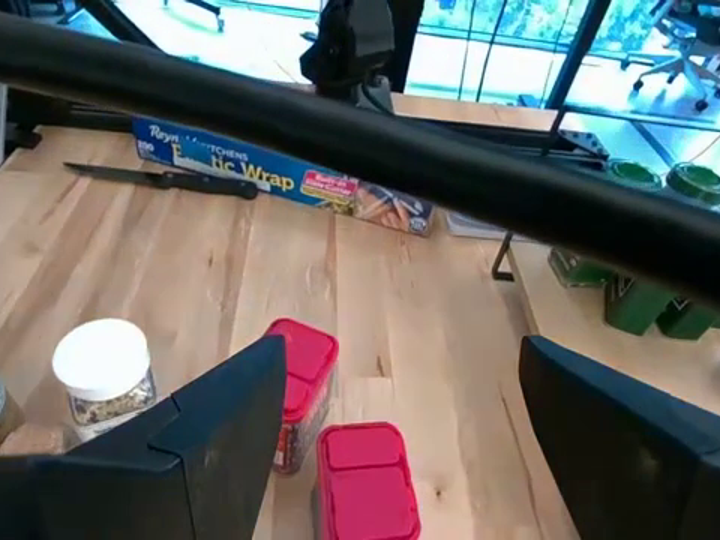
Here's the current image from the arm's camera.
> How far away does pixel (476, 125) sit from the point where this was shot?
Somewhere near 69.7 centimetres.
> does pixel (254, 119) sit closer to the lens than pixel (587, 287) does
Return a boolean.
True
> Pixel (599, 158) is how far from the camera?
66.5 centimetres from the camera.
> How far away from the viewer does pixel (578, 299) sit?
Somewhere near 41.8 centimetres.
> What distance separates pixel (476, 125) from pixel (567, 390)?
roughly 66.7 centimetres
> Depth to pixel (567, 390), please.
Looks like 8.4 centimetres.
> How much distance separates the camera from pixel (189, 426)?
Depth: 6.5 centimetres.
